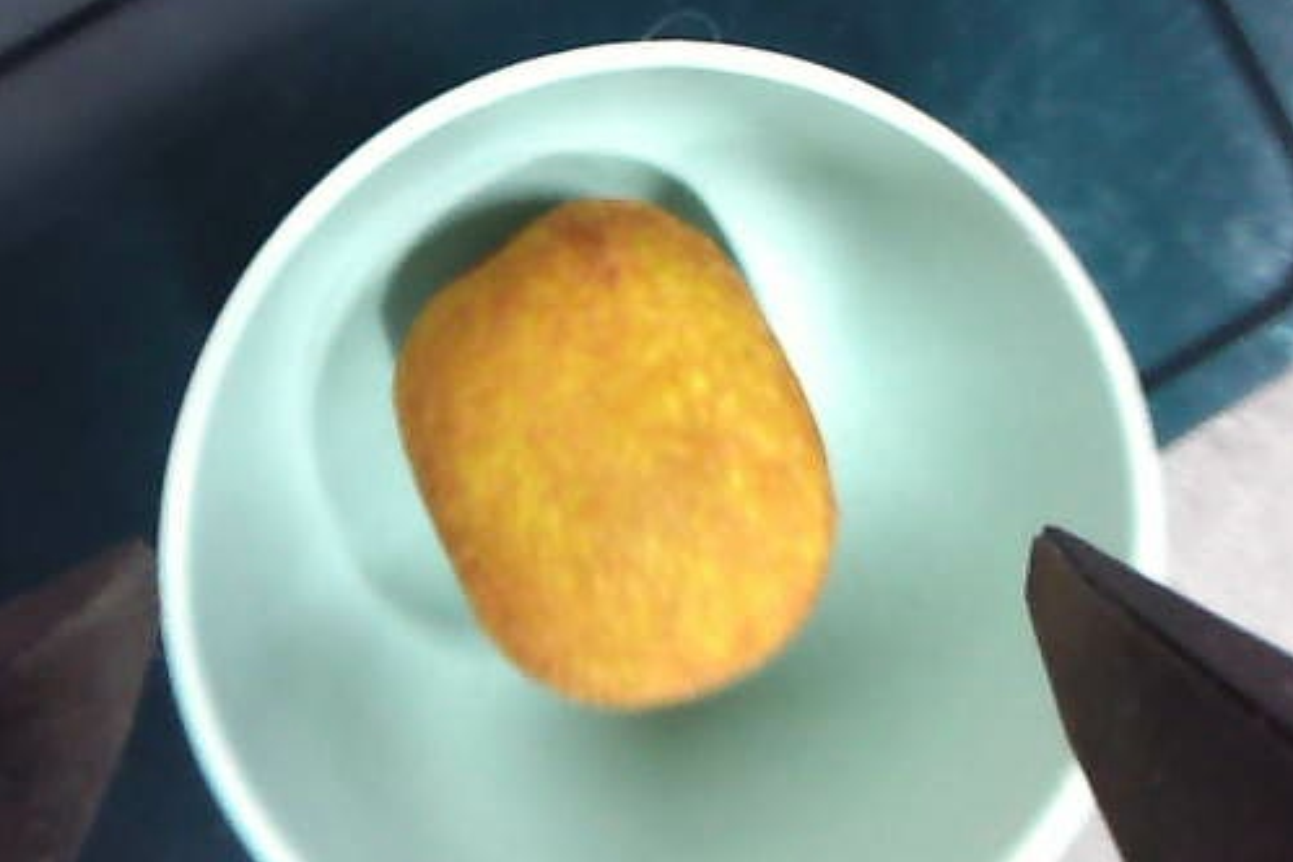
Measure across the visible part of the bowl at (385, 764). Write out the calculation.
True span ≈ 12.2 cm
Opposite edges: (167, 473), (1154, 473)
Span in the image = 1154 - 167 = 987 px
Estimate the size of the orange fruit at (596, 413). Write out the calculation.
True span ≈ 6.7 cm
Opposite edges: (514, 237), (724, 683)
Span in the image = √((724 - 514)² + (683 - 237)²) = 493 px
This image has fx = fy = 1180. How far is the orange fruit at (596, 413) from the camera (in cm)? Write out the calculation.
Depth = focal length × true span / span in the image = 1180 × 6.7 / 493 = 16.0 cm
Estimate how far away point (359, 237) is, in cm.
15.9
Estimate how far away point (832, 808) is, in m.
0.170
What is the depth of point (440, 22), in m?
0.196
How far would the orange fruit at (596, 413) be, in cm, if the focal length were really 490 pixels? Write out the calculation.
Depth = focal length × true span / span in the image = 490 × 6.7 / 493 = 6.7 cm
